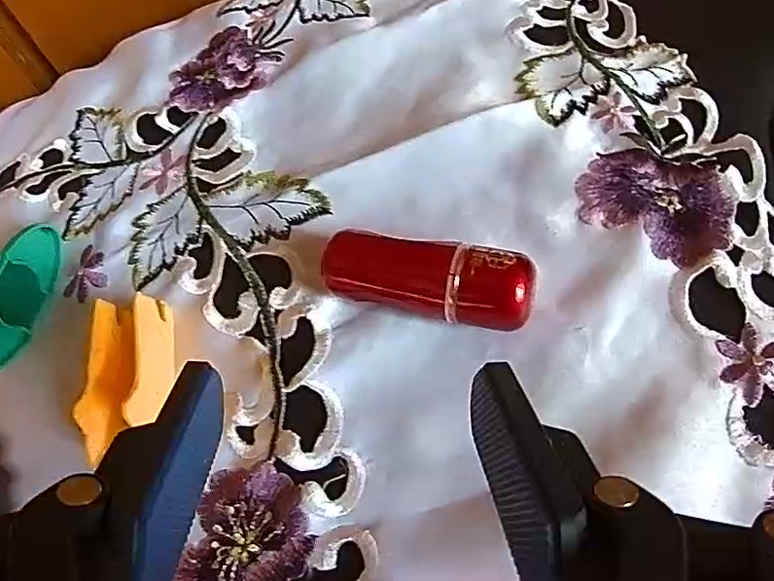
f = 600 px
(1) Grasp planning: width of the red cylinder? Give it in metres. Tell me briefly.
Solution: Somewhere near 0.024 metres.
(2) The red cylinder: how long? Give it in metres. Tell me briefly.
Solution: That's around 0.073 metres.
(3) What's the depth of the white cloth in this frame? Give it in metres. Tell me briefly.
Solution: It's about 0.267 metres away.
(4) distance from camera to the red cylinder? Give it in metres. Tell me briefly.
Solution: Somewhere near 0.182 metres.
